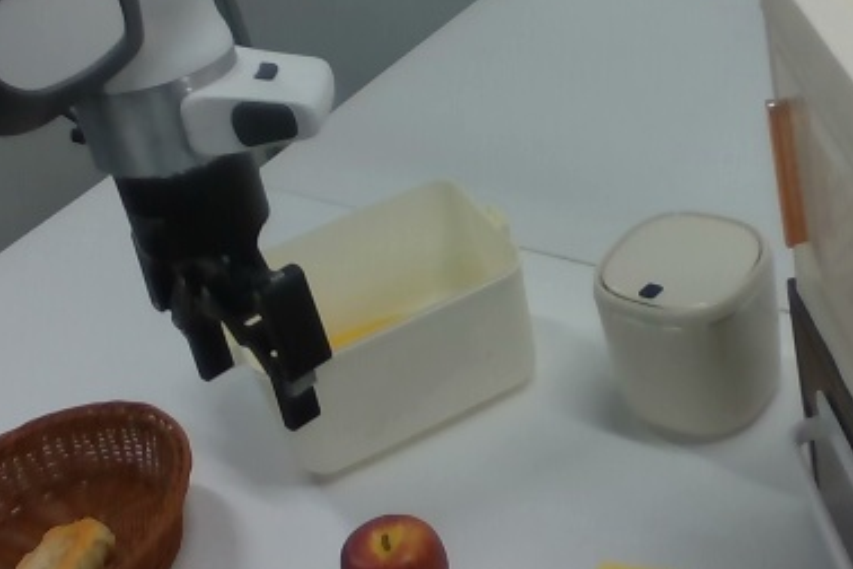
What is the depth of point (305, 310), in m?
0.732
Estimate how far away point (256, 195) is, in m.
0.740
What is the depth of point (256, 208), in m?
0.741
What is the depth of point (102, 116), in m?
0.687
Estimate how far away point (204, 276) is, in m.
0.764
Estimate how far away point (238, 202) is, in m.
0.728
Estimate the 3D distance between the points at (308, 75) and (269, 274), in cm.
10.8
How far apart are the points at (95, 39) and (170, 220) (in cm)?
12.6
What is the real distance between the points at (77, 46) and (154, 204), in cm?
12.0
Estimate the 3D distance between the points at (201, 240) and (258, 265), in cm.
3.7
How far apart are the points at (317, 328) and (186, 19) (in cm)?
17.8
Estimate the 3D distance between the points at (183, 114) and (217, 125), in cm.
1.8
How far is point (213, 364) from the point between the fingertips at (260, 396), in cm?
4.5
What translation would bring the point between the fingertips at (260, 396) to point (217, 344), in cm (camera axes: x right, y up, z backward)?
-3.0, 2.9, -2.4
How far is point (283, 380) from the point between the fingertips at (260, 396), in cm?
6.1
